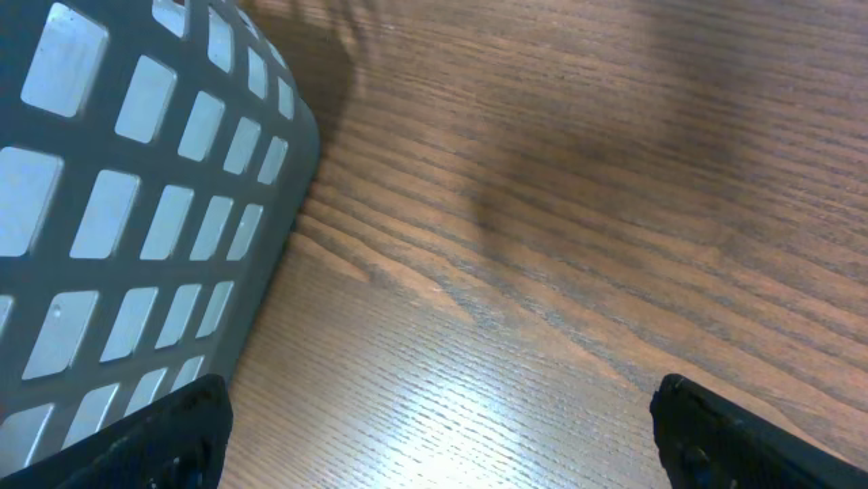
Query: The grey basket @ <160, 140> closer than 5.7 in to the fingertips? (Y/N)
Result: Y
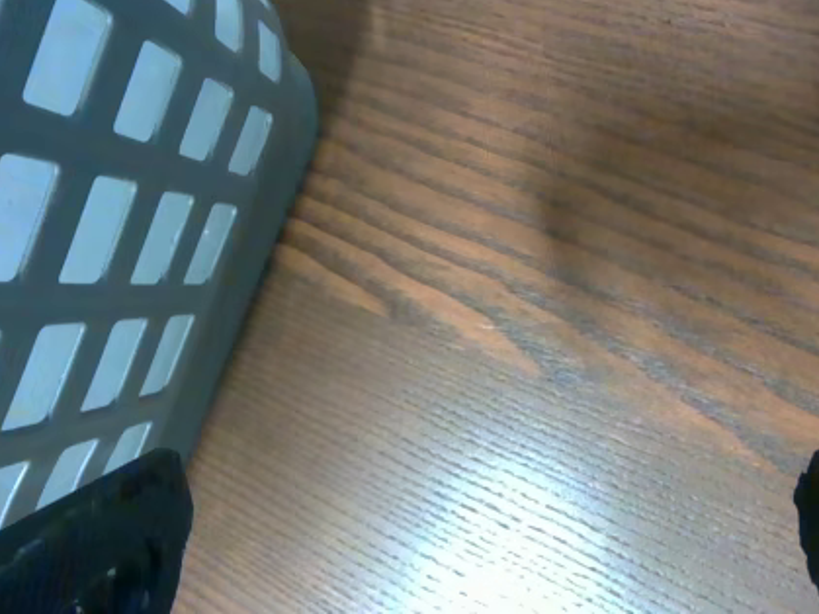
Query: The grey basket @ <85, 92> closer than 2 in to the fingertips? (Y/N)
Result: N
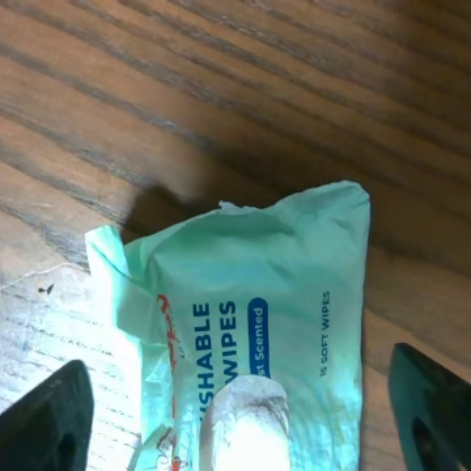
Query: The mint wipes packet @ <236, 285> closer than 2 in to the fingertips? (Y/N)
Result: Y
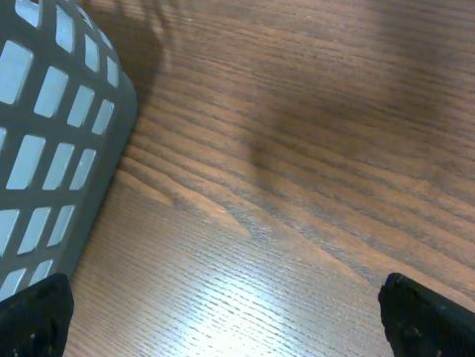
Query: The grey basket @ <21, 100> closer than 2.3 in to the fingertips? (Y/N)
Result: N
